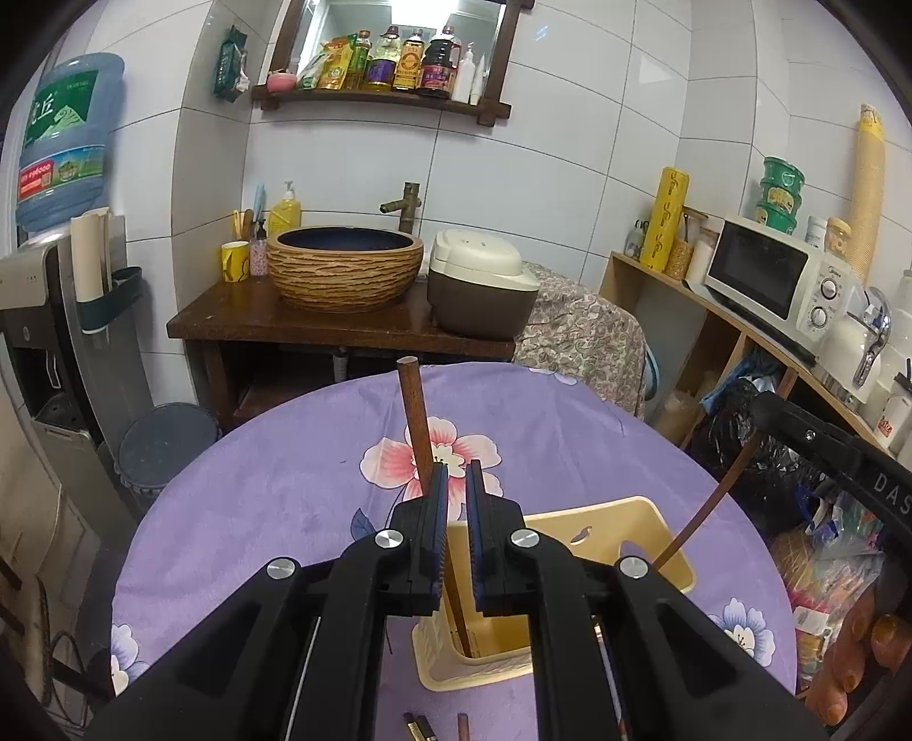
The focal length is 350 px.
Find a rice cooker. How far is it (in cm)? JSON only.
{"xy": [483, 294], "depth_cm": 64.3}
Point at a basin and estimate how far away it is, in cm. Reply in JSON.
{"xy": [321, 268], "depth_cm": 62.2}
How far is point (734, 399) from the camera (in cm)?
59.7
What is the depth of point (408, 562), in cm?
7.3
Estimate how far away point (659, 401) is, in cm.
110.2
